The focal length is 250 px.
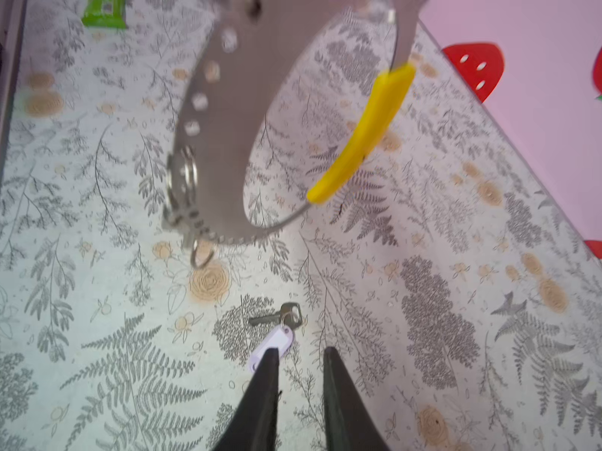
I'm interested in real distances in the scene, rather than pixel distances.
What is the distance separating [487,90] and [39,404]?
750mm

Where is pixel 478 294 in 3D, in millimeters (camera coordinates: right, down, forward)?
(217, 79, 311)

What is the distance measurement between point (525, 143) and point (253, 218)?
508 mm

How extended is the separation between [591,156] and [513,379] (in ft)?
1.143

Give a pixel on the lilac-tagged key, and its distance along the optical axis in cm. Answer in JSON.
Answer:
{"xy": [277, 339], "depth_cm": 24.6}

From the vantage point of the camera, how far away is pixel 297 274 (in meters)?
0.279

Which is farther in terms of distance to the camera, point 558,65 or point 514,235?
point 558,65

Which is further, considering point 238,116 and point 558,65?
point 558,65

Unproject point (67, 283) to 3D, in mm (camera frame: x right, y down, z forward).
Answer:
(-216, 51, 235)

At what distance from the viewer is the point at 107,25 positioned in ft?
1.230

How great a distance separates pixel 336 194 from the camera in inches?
13.02

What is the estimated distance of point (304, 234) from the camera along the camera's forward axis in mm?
300

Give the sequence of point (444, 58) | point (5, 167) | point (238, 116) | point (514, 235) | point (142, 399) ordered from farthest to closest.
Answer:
point (444, 58), point (514, 235), point (5, 167), point (142, 399), point (238, 116)

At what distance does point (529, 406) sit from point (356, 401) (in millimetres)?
328

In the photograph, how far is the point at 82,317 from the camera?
0.743 feet

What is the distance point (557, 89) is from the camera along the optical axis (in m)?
0.403

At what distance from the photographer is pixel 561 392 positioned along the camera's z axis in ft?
0.926

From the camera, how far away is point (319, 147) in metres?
0.359
